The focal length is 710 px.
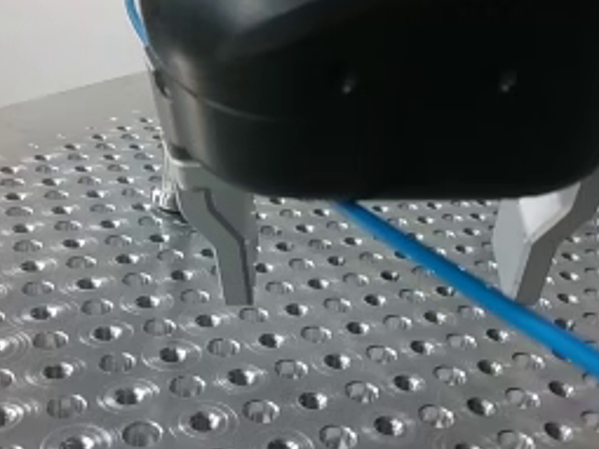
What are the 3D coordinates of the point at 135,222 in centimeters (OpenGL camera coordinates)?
(-6.0, 0.1, -26.4)

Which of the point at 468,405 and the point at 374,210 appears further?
the point at 374,210

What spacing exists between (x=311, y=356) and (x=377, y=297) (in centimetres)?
4.5

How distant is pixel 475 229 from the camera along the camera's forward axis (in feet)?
0.98

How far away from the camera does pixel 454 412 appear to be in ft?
0.59

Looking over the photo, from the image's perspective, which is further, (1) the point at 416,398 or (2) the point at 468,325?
(2) the point at 468,325

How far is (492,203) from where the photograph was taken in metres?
0.33

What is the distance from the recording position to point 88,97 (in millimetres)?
405

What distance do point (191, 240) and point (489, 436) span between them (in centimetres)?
12.6

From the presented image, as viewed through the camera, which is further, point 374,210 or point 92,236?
point 374,210

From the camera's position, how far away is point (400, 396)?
18.5 centimetres

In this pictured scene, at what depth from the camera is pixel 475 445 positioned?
0.17 meters

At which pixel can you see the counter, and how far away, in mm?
(55, 417), 164 mm

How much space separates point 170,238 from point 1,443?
11.1 centimetres

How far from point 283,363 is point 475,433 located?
5.4cm

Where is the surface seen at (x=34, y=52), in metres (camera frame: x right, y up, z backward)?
(-0.514, 0.332, -1.428)

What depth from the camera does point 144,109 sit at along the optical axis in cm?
39.9

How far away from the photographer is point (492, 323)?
0.23 meters
